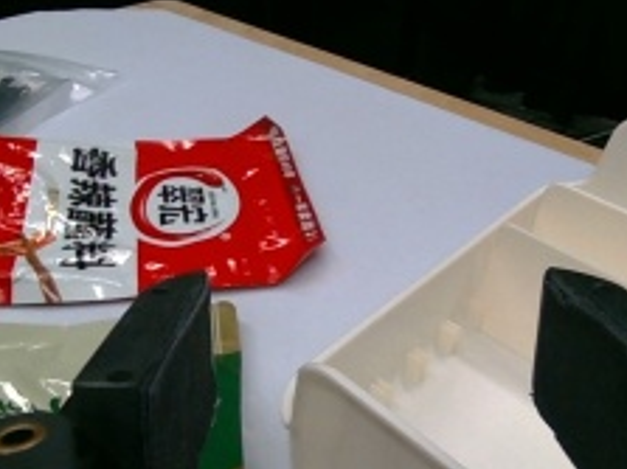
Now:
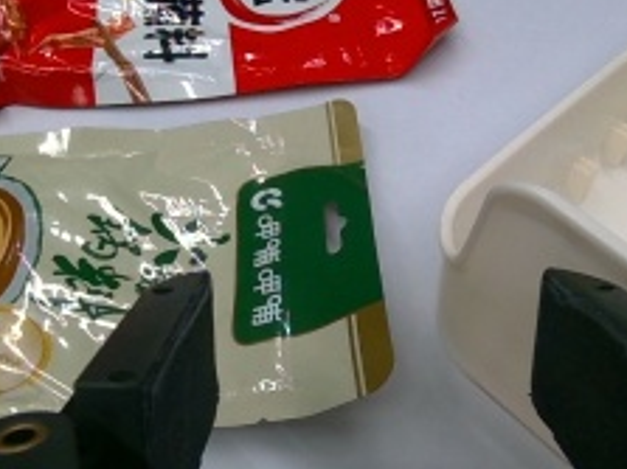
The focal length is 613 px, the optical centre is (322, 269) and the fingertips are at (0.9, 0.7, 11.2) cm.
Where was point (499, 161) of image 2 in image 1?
[335, 348]
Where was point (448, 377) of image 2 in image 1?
out of view
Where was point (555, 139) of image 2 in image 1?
[388, 332]
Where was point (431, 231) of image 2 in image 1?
[279, 405]
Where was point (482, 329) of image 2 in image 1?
out of view
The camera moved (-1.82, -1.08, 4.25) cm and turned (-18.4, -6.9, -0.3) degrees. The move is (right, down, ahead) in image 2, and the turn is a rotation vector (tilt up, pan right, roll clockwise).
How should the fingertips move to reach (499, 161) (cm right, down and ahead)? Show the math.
Same point in image 1: (335, 348)
Lens distortion: small
Corrected for the turn = (335, 348) rotated by (18.4, 6.9, 0.3) degrees = (411, 149)
Parallax in x = 411 − 499 = -88 px
Pixels from centre = 411 − 322 = 89 px
Depth = (focal length × move right − pixels from centre × move ahead) ÷ parallax = (613 × (-1.82) − 89 × 4.25) ÷ (-88) = (-1115.66 − 378.25) ÷ (-88) = -1493.91 ÷ (-88) = 17.0 cm
Right of the camera = (x − centre x) × depth ÷ focal length = (499 − 322) × 17.0 ÷ 613 = 4.9 cm
Down from the camera = (y − centre y) × depth ÷ focal length = (161 − 269) × 17.0 ÷ 613 = -3.0 cm
Offset = (right, down, depth) − fingertips = (4.9, -3.0, 17.0) − (0.9, 0.7, 11.2) = (4.0, -3.7, 5.8) cm
If I closed now, would that point be between the fingertips? no
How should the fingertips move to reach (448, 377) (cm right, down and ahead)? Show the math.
Same point in image 1: out of view, so can't triangulate
Estimated depth ≈ 18.7 cm
Right of the camera = (x − centre x) × depth ÷ focal length = (448 − 322) × 18.7 ÷ 613 = 3.8 cm
Down from the camera = (y − centre y) × depth ÷ focal length = (377 − 269) × 18.7 ÷ 613 = 3.3 cm
Offset = (right, down, depth) − fingertips = (3.8, 3.3, 18.7) − (0.9, 0.7, 11.2) = (2.9, 2.6, 7.5) cm
If I closed now, would that point be between the fingertips? no
